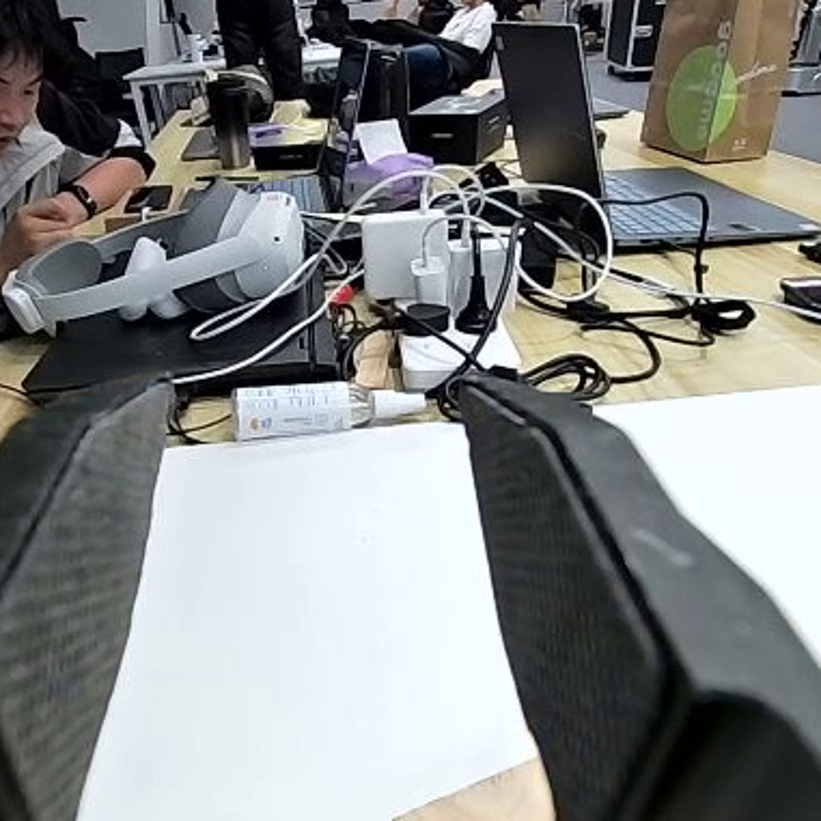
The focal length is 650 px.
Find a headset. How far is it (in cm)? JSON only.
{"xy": [207, 259], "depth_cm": 57.1}
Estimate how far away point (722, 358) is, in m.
0.54
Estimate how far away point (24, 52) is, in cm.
84.6
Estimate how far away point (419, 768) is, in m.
0.26
